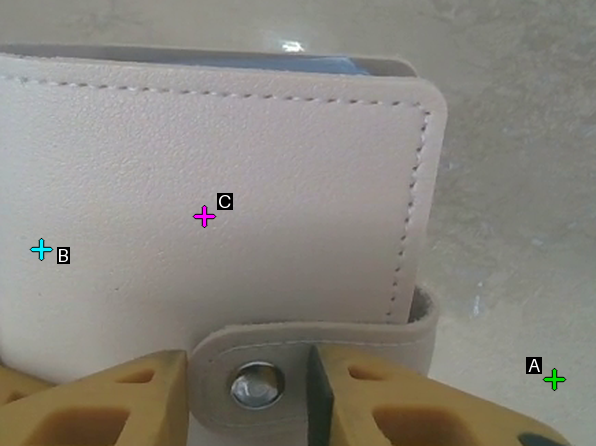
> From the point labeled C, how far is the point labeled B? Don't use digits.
One inch.
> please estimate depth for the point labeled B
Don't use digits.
Three inches.
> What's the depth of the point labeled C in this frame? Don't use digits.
Three inches.
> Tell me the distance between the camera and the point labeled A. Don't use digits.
Eleven inches.
